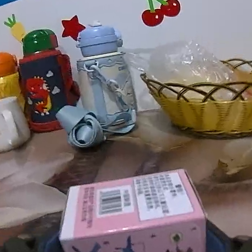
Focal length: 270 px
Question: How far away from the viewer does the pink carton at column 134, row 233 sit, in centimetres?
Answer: 10.2 cm from the camera.

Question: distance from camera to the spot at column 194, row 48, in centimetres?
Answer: The depth is 33.9 cm.

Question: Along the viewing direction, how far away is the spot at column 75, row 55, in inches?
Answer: The depth is 21.1 in.

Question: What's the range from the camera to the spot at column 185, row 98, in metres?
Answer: 0.322 m.

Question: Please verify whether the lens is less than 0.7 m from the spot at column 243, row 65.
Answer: yes

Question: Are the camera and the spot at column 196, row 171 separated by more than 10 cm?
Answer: yes

